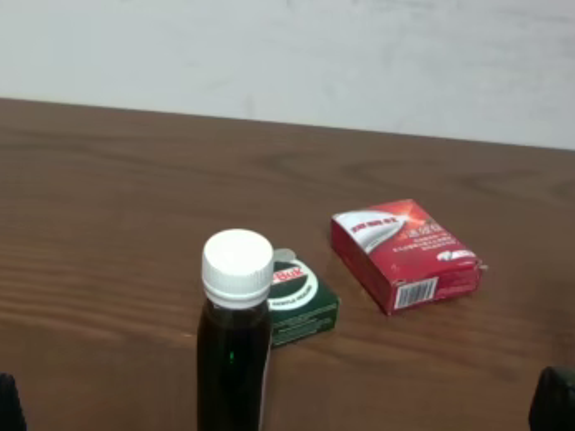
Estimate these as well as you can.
Is the distance from the camera to the point at (292, 173) smaller than the distance from the camera to the point at (251, 327)?
No
At what distance from the camera does the point at (372, 428) appear?
Around 28.6 cm
Compute the depth of the point at (211, 244) in camera coordinates.
Around 21.9 cm
Tell me which of the point at (274, 128) and the point at (488, 329) is more distant from the lens.
The point at (274, 128)
How far is the point at (372, 428) to the point at (105, 383)?
Around 14.6 cm
Less than 70 cm between the lens and the point at (105, 383)?
Yes
